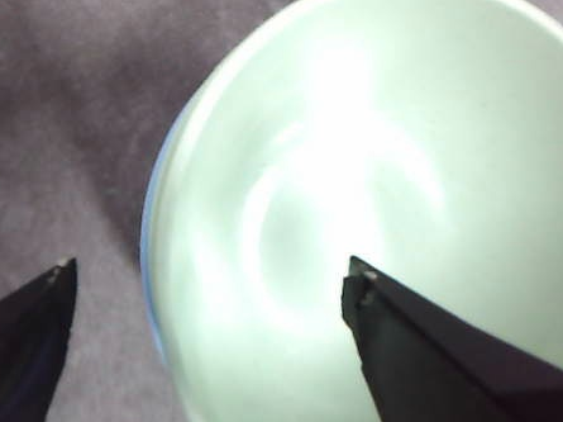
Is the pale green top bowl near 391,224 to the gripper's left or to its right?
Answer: right
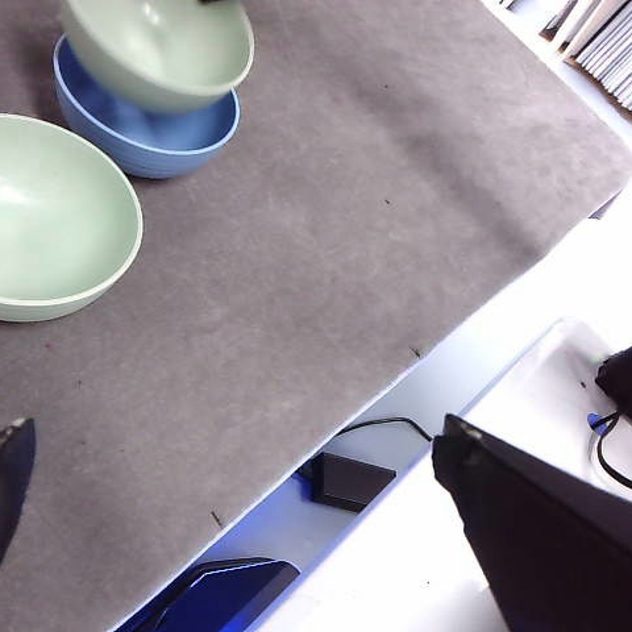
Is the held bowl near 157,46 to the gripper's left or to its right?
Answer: left
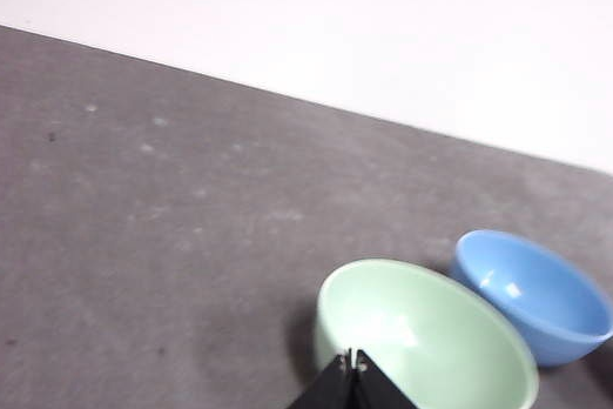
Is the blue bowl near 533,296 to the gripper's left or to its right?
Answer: right
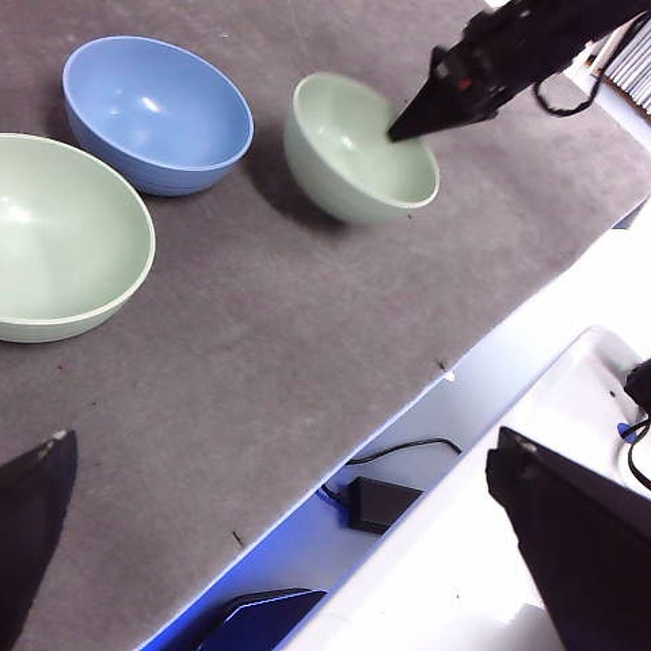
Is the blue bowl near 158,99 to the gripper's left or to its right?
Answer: left
